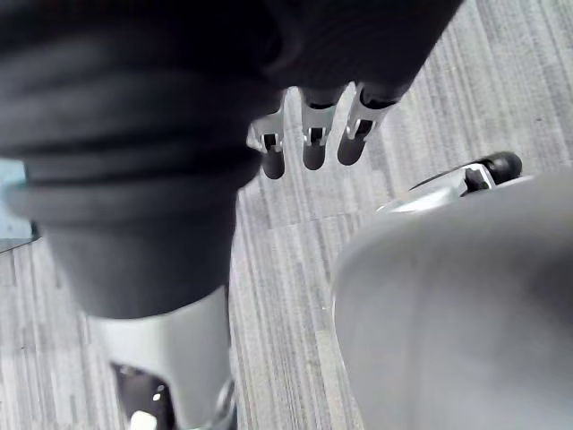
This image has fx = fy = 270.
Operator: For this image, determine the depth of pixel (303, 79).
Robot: Roughly 59 millimetres.
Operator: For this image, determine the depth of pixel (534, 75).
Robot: Roughly 478 millimetres.
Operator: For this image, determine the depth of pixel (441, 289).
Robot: Roughly 165 millimetres.
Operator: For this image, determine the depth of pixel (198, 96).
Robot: Roughly 43 millimetres.
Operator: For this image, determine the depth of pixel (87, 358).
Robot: Roughly 819 millimetres.
